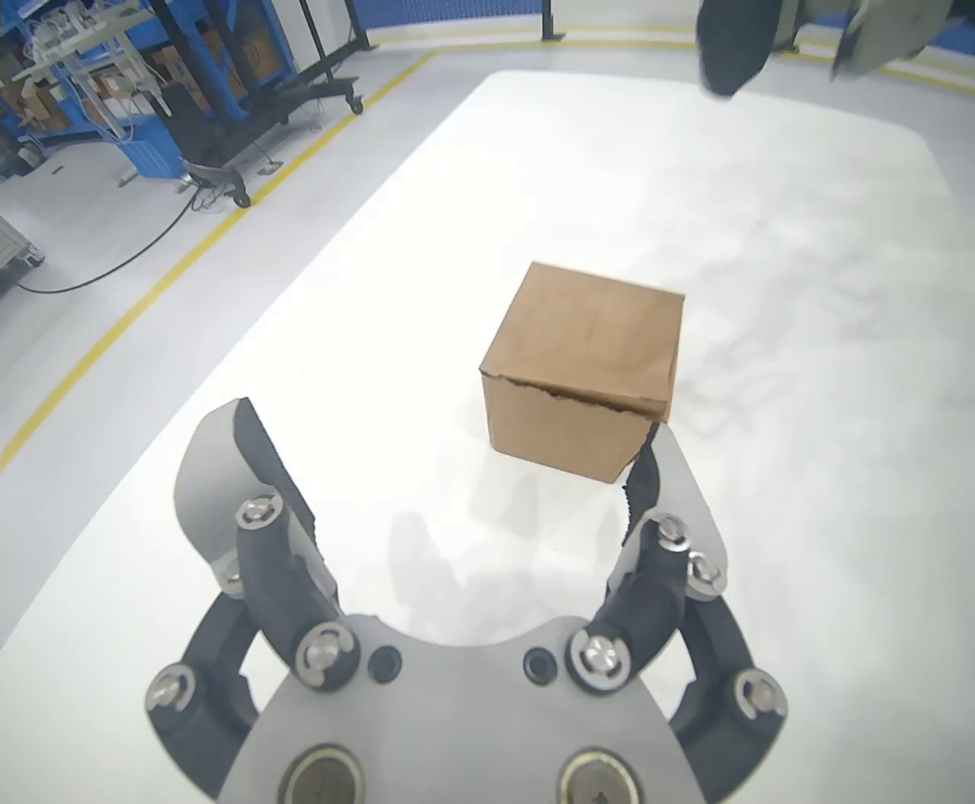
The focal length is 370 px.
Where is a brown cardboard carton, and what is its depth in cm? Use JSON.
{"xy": [580, 361], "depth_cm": 16.0}
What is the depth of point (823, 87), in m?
1.614
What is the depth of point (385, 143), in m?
1.870
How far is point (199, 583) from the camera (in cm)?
20.7
